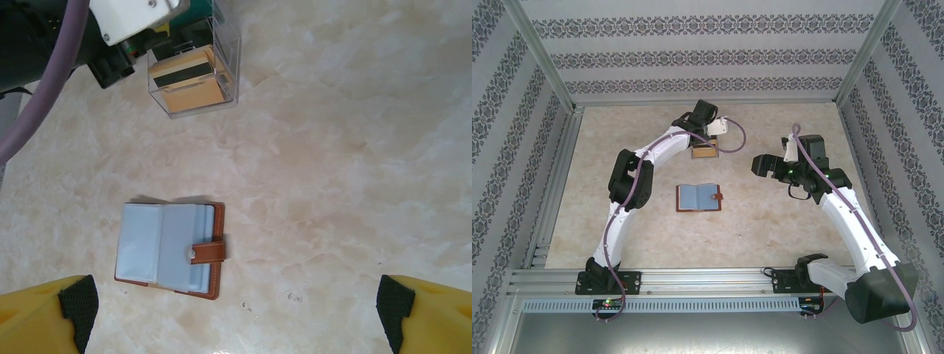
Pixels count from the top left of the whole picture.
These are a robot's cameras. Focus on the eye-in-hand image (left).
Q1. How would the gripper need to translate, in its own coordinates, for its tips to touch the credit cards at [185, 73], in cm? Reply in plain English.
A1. In the tool frame, the credit cards at [185, 73] is offset from the fingertips by 5.8 cm left, 3.7 cm up and 28.4 cm forward.

